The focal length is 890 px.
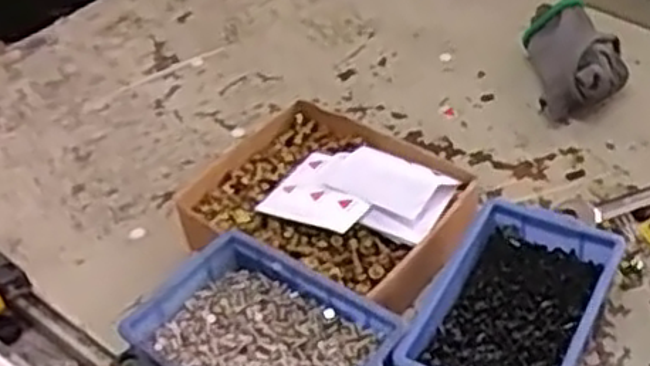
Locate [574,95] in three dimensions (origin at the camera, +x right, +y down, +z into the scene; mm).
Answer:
(196, -68, 680)

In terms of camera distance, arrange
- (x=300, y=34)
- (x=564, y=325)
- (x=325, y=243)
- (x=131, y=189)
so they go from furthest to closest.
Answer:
(x=300, y=34)
(x=131, y=189)
(x=325, y=243)
(x=564, y=325)

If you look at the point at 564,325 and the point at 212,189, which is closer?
the point at 564,325

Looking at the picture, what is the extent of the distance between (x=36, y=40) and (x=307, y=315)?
511mm

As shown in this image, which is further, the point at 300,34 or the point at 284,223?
the point at 300,34

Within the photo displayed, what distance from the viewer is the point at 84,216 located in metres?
0.724

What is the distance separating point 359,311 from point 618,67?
0.980ft

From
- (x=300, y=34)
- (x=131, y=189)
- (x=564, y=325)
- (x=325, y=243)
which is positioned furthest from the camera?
(x=300, y=34)

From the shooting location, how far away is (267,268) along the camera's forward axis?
0.597m

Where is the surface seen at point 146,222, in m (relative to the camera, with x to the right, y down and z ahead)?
(-0.131, 0.028, 0.709)

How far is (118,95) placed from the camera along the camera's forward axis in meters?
0.841

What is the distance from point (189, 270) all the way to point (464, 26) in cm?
37.0

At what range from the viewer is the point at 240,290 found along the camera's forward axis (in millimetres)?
593

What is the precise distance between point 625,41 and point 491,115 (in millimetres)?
141

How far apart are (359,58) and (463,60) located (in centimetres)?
9.5

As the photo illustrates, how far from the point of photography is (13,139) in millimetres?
824

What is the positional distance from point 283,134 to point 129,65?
23.4 cm

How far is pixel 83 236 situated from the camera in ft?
2.316

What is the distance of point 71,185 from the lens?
29.47 inches

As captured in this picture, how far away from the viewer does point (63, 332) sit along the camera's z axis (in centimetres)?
60.1

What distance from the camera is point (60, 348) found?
0.602 metres

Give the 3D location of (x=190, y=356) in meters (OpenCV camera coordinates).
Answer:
(-0.077, 0.102, 0.556)

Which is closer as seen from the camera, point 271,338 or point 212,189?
point 271,338
